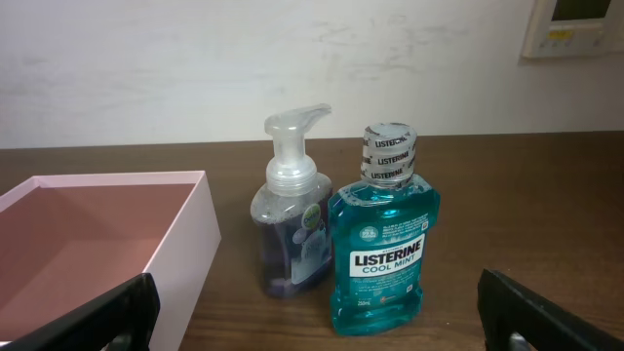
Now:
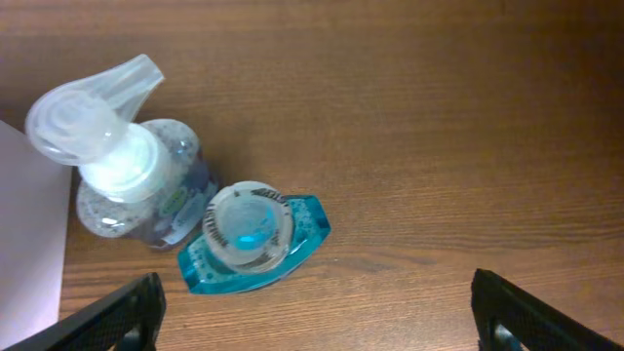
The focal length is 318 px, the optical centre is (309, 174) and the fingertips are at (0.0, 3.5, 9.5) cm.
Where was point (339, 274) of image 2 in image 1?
[454, 337]
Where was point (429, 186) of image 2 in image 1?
[534, 270]
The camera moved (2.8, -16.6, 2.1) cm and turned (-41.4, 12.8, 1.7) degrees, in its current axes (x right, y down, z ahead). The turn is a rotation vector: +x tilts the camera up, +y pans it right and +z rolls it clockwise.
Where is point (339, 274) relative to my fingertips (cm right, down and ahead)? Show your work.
Match in image 1: (454, 337)
Lens distortion: small
Corrected for the turn = (454, 337) rotated by (41.4, -12.8, -1.7) degrees = (366, 87)
Disparity in y = 87 - 274 = -187 px
Pixels from centre = 87 - 174 = -87 px
Depth = (focal length * move down - pixels from centre * move ahead) / disparity = (318 * (-16.6) - (-87) * 2.1) / (-187) = (-5278.8 - (-182.7)) / (-187) = -5096.1 / (-187) = 27.3 cm
Right of the camera = (x - centre x) * depth / focal length = (339 - 309) * 27.3 / 318 = 2.6 cm
Down from the camera = (y - centre y) * depth / focal length = (274 - 174) * 27.3 / 318 = 8.6 cm
From the fingertips = (right, down, depth) - fingertips = (2.6, 8.6, 27.3) - (0.0, 3.5, 9.5) = (2.6, 5.1, 17.8) cm
Between the fingers? no
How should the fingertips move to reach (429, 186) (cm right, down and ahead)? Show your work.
Match in image 1: (534, 270)
Lens distortion: small
Corrected for the turn = (534, 270) rotated by (41.4, -12.8, -1.7) degrees = (447, 25)
Disparity in y = 25 - 186 = -161 px
Pixels from centre = 25 - 174 = -149 px
Depth = (focal length * move down - pixels from centre * move ahead) / disparity = (318 * (-16.6) - (-149) * 2.1) / (-161) = (-5278.8 - (-312.9)) / (-161) = -4965.9 / (-161) = 30.8 cm
Right of the camera = (x - centre x) * depth / focal length = (429 - 309) * 30.8 / 318 = 11.6 cm
Down from the camera = (y - centre y) * depth / focal length = (186 - 174) * 30.8 / 318 = 1.2 cm
From the fingertips = (right, down, depth) - fingertips = (11.6, 1.2, 30.8) - (0.0, 3.5, 9.5) = (11.6, -2.3, 21.3) cm
Between the fingers? no
